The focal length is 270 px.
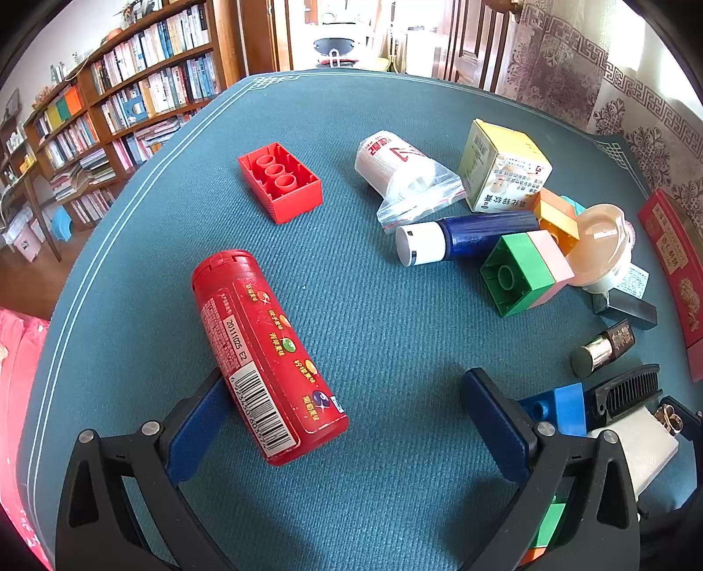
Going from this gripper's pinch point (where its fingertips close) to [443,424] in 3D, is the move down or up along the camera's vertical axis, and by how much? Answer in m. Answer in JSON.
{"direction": "down", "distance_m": 0.021}

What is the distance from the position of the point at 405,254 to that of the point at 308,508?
0.123 m

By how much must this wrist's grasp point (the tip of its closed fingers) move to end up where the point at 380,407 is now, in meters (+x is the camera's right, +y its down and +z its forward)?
(0.014, 0.013, -0.025)

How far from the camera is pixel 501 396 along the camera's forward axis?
0.266ft

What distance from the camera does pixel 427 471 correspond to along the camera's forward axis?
0.090m

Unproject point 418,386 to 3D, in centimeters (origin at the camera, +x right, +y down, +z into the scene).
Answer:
(3.1, 4.0, 10.9)

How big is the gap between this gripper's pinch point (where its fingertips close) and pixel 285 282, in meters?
0.051

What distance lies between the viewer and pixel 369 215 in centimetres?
15.9

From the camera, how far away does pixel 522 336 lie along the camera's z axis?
119mm

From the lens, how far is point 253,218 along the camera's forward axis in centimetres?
15.9

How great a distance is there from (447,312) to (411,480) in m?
0.081

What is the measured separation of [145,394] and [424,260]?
0.158 meters

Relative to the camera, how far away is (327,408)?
84 millimetres

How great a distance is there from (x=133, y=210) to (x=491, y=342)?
279mm

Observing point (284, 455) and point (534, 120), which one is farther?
point (534, 120)

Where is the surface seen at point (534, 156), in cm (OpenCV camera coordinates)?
(11.4, -8.4, 12.0)

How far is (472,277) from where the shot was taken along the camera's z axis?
13.6cm

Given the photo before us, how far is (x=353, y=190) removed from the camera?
0.558ft

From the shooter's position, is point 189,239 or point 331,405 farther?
point 189,239

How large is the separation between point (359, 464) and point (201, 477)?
7.1cm

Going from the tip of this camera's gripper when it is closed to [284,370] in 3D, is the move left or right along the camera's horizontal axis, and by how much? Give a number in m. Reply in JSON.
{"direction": "left", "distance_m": 0.021}

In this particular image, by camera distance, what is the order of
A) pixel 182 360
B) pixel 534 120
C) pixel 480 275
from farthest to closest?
pixel 534 120 → pixel 480 275 → pixel 182 360

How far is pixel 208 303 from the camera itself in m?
0.098

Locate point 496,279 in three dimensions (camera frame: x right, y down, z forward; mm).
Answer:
(78, -7, 126)

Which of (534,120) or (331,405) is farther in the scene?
(534,120)

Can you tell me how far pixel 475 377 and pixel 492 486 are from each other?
0.180 feet

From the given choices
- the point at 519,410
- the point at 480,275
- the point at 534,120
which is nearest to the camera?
the point at 519,410
